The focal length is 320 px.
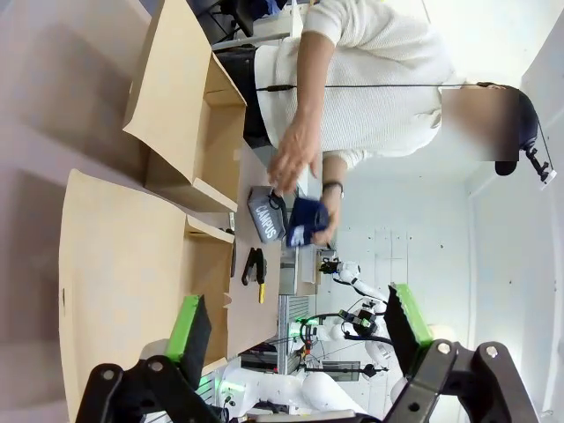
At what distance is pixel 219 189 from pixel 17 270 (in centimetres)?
42.5

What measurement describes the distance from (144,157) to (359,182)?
3.56 m

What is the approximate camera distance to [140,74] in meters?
0.26

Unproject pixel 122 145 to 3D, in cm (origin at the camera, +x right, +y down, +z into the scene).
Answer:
(-22.4, -9.9, 40.6)

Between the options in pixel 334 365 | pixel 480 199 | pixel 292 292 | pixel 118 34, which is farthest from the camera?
pixel 480 199

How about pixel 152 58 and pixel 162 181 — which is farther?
pixel 162 181

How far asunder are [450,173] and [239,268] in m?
3.28

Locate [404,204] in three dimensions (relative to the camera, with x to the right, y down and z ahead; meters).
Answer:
(1.420, -0.131, 3.537)

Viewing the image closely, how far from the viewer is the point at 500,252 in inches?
95.06

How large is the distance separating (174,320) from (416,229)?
3.44m

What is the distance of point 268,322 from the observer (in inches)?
42.73

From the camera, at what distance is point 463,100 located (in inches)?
27.76

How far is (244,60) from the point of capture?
0.83 metres

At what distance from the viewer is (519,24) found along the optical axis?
5.833ft

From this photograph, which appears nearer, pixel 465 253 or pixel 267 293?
pixel 267 293

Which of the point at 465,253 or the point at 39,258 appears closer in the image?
the point at 39,258

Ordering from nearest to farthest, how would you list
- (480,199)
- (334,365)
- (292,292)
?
(292,292) < (334,365) < (480,199)

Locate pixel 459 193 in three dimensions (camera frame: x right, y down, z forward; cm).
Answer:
(208.2, -26.7, 334.9)

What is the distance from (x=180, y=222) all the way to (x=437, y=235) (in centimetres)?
345.4

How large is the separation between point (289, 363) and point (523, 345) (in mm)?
1795

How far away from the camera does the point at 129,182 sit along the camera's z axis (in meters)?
0.42

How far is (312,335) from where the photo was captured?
223.0 centimetres

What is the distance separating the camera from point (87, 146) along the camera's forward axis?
1.115 ft
